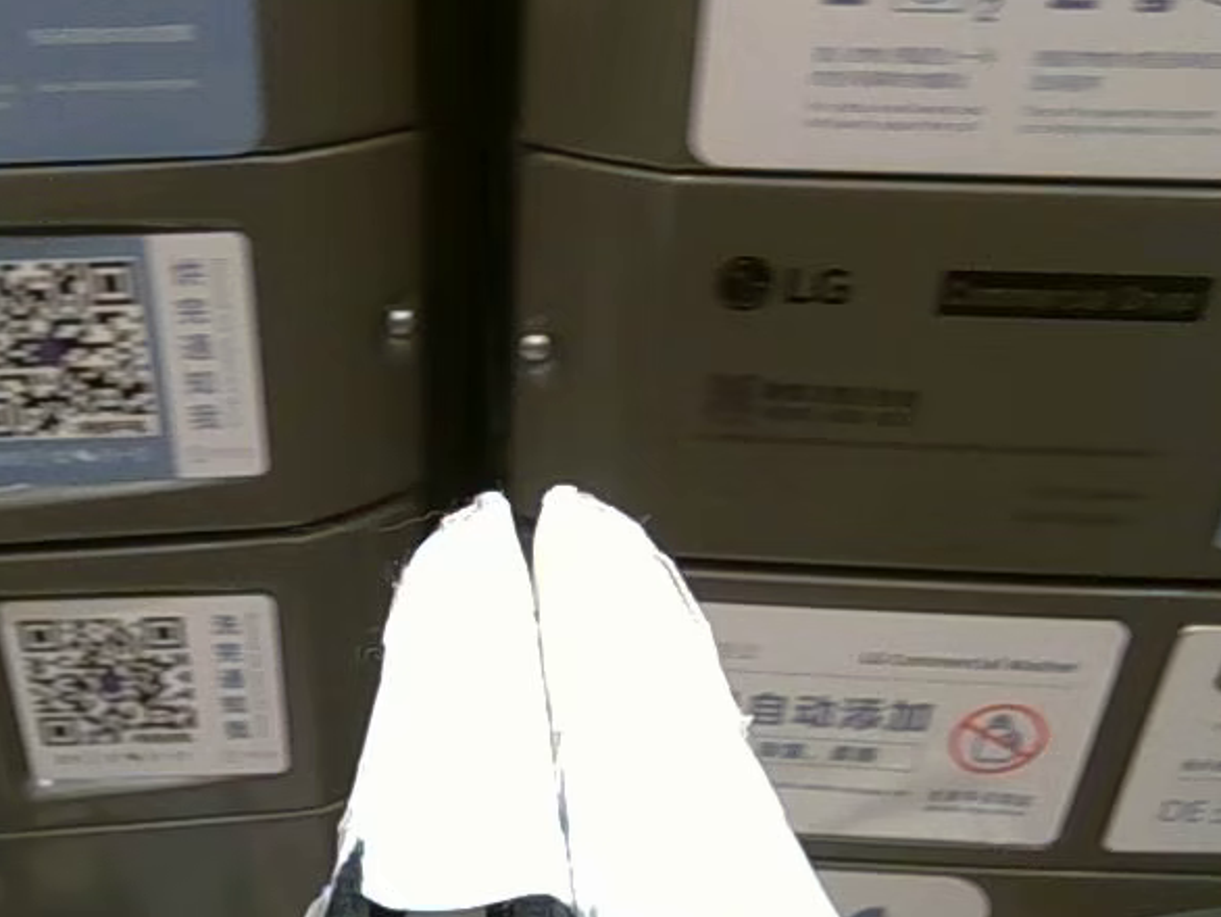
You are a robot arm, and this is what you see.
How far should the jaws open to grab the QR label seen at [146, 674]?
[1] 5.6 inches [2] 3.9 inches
[2]
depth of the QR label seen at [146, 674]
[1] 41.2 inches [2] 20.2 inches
[2]
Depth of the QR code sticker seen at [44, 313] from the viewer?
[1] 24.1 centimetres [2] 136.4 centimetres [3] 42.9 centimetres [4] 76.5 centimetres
[3]
